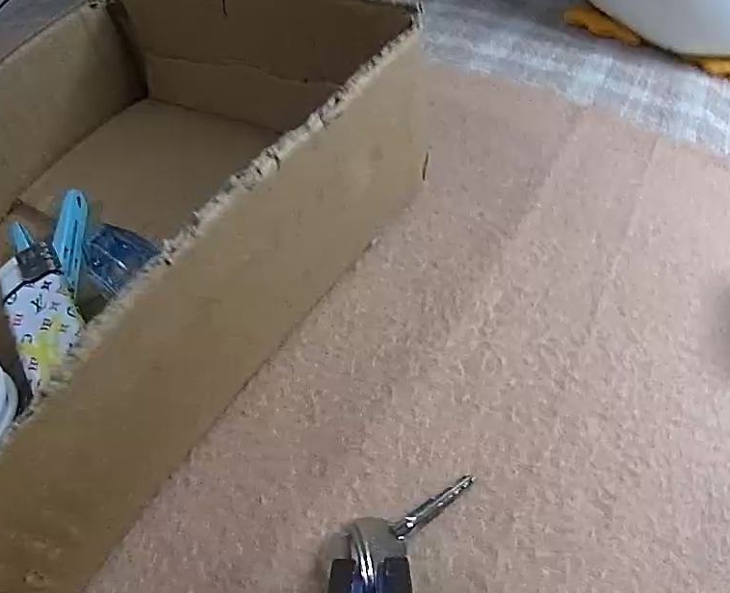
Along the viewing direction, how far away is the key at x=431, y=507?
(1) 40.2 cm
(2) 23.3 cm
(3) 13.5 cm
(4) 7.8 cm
(3)

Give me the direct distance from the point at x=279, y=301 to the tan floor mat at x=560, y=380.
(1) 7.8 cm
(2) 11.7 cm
(1)

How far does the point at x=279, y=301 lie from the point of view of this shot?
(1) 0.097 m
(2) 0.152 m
(2)

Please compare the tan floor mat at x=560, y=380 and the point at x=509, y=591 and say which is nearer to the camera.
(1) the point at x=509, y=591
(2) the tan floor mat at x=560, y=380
(1)

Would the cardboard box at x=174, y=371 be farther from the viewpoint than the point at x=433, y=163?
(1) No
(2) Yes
(1)

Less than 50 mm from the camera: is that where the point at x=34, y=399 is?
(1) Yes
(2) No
(2)

